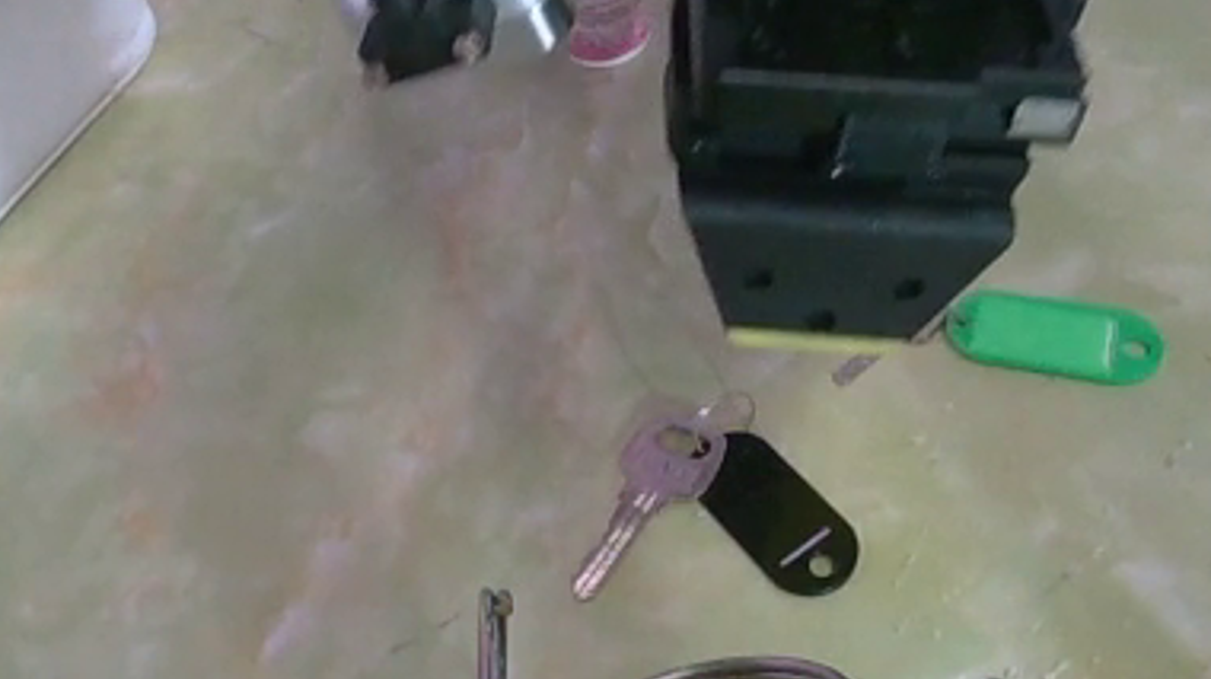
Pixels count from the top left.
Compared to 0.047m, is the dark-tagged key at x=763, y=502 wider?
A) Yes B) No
B) No

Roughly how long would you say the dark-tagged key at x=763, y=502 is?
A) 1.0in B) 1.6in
B) 1.6in

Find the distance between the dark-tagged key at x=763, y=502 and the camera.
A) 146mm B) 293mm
B) 293mm

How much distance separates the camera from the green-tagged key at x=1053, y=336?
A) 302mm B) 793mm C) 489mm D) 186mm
A) 302mm

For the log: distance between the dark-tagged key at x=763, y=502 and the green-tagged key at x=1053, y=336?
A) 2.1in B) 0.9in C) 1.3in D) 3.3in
D) 3.3in

